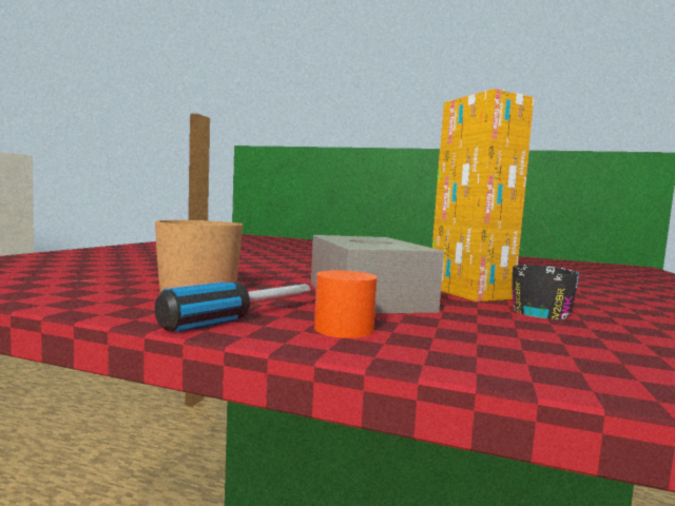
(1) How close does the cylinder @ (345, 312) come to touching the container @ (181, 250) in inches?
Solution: 3.8
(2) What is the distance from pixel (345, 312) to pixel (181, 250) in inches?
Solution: 5.7
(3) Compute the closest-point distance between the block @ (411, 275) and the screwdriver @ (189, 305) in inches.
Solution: 0.8
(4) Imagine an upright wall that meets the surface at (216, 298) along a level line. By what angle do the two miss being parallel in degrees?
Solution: 38
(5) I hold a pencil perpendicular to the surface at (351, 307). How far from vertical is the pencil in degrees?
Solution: 90
